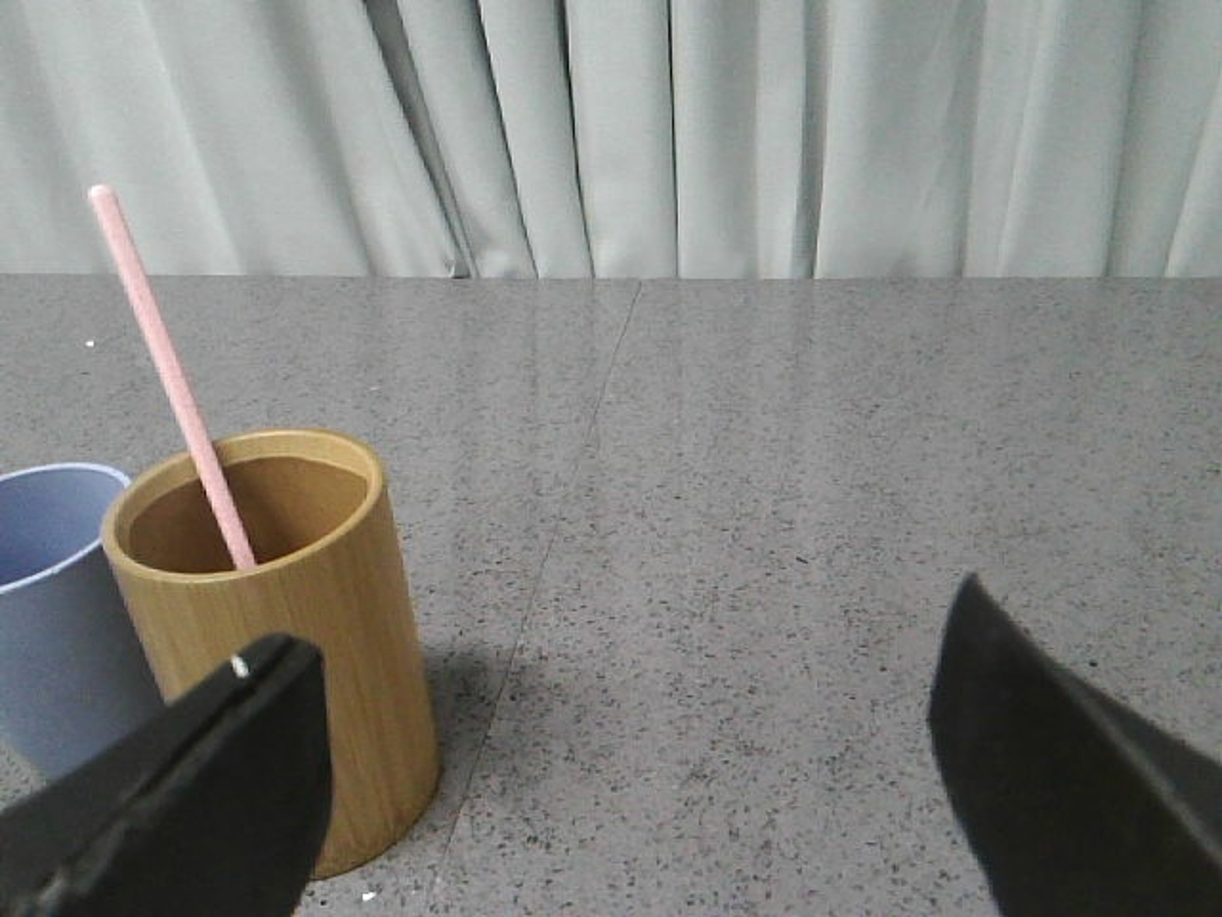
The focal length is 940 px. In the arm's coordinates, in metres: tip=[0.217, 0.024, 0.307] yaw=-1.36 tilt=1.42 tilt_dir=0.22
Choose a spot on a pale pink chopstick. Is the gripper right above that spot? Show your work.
Pale pink chopstick: at (174, 371)
Spot straight below the gripper: below the picture
Offset right in the picture ~ -0.147 m
Offset up in the picture ~ 0.191 m
Picture right, in the arm's axes = (cos(yaw), sin(yaw)) = (cos(-1.36), sin(-1.36)) = (0.209, -0.978)
Picture up, in the arm's axes = (-sin(yaw), cos(yaw)) = (0.978, 0.209)
Move = offset right * picture right + offset up * picture up = -0.147 * (0.209, -0.978) + 0.191 * (0.978, 0.209) = (0.156, 0.184) m
Target = tip + move = (0.217, 0.024) + (0.156, 0.184) = (0.373, 0.208) m
Length of the move = sqrt(0.156**2 + 0.184**2) = 0.241 m
Lined up (within 0.02 m)? 0.241 >= 0.02, so no
